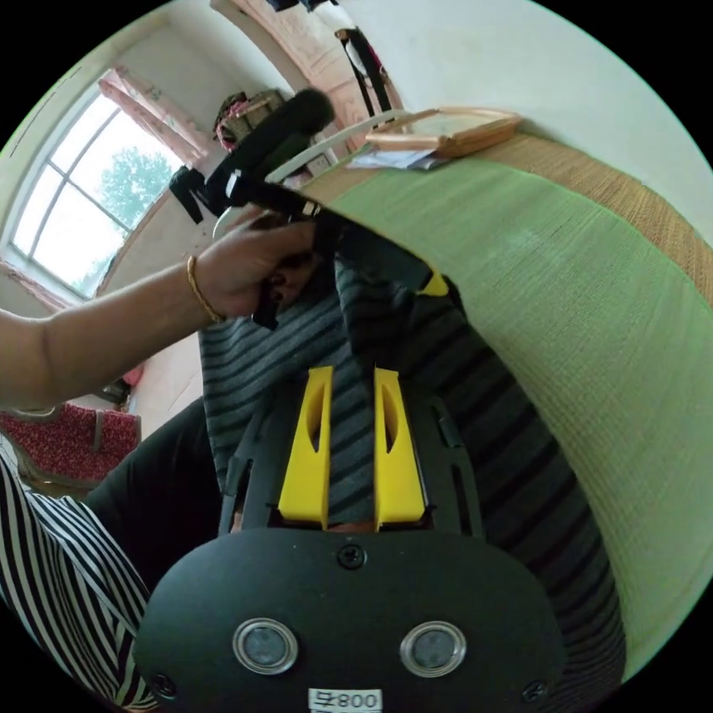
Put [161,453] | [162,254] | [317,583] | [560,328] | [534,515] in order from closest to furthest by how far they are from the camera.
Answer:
[317,583] → [534,515] → [560,328] → [161,453] → [162,254]

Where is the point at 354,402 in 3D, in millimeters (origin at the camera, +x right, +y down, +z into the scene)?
(-2, 44, 217)

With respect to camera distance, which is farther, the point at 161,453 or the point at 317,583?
the point at 161,453

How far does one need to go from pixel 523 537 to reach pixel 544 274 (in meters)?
0.260

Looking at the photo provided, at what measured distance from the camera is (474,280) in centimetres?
24.2

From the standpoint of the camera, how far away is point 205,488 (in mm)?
247

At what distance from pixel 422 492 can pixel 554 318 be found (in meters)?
0.232

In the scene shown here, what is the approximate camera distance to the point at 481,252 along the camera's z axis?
0.836 ft

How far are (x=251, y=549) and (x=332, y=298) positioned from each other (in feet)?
0.895

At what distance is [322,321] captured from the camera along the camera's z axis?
275mm

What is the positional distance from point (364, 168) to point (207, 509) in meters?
0.812

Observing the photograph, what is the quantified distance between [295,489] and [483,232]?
0.351 m

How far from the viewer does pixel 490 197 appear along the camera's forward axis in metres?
0.296

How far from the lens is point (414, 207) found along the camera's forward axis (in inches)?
13.80

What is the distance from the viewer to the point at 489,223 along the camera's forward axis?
27.1 cm

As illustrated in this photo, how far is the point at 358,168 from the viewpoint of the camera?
21.32 inches

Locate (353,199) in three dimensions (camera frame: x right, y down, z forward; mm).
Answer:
(-6, -343, 450)

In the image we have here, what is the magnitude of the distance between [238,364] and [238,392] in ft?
0.140

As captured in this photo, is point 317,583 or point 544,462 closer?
point 317,583

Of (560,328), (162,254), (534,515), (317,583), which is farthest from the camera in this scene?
(162,254)

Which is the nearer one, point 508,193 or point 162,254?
point 508,193

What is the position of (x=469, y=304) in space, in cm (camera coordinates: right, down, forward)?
(12.0, -5.7, 23.1)

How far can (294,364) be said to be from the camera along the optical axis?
261mm
